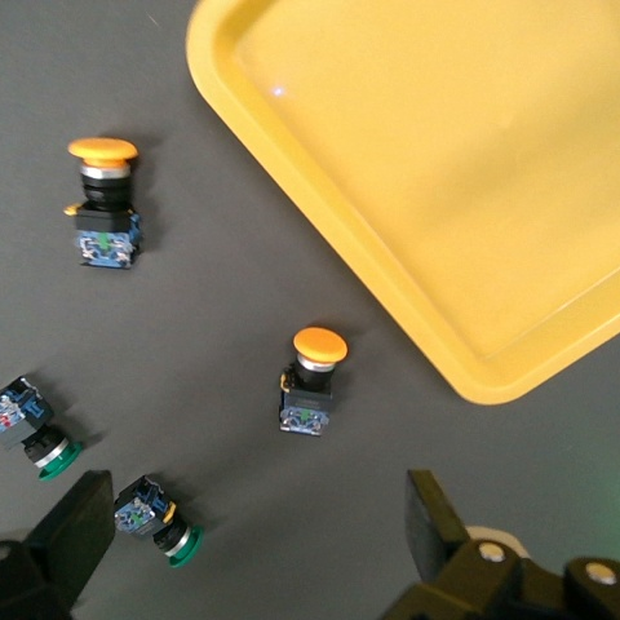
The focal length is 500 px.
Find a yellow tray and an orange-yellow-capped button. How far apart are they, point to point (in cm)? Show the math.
Yellow tray: at (487, 154), depth ≈ 32.5 cm
Orange-yellow-capped button: at (318, 345), depth ≈ 35.6 cm
Difference across the image ≈ 16.7 cm
Depth difference = 35.6 − 32.5 = 3.1 cm
Straight-line distance = √(difference across the image² + depth difference²) = √(16.7² + 3.1²) = 17.0 cm
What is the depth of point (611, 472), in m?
0.440
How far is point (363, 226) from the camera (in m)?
0.337
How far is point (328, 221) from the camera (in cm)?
31.3
